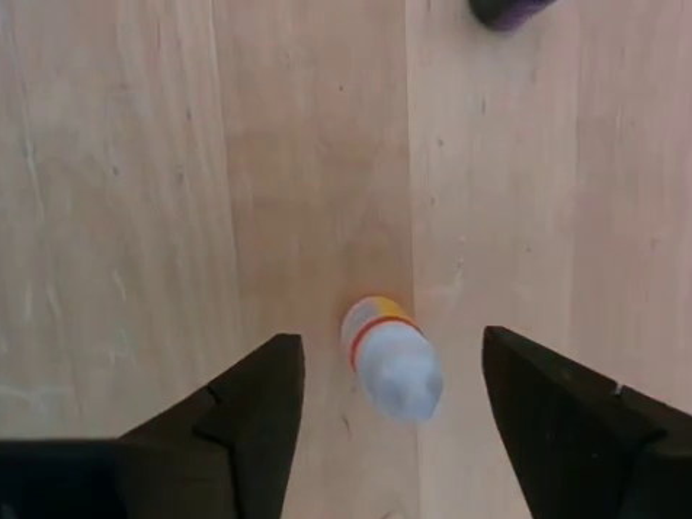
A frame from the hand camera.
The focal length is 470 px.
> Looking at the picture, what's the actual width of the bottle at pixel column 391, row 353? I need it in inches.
Looks like 0.7 inches.
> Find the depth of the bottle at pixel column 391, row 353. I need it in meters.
Somewhere near 0.104 meters.
